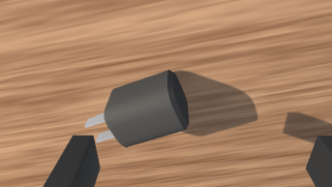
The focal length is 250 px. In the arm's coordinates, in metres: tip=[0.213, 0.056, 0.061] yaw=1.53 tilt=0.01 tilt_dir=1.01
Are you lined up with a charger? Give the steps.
Charger: pixel (144, 110)
Spot straight below the gripper: (192, 65)
Gap right in the picture ≈ -0.026 m
Gap up in the picture ≈ -0.009 m
Picture right, in the arm's axes = (cos(yaw), sin(yaw)) = (cos(1.53), sin(1.53)) = (0.041, 0.999)
Picture up, in the arm's axes = (-sin(yaw), cos(yaw)) = (-0.999, 0.041)
Move = gap right · picture right + gap up · picture up = -0.026 · (0.041, 0.999) + (-0.009) · (-0.999, 0.041) = (0.008, -0.026) m
Target = tip + move = (0.213, 0.056) + (0.008, -0.026) = (0.221, 0.030) m
Length of the move = √(0.008² + (-0.026)²) = 0.027 m
Lined up (within 0.02 m)? 0.027 ≥ 0.02, so no
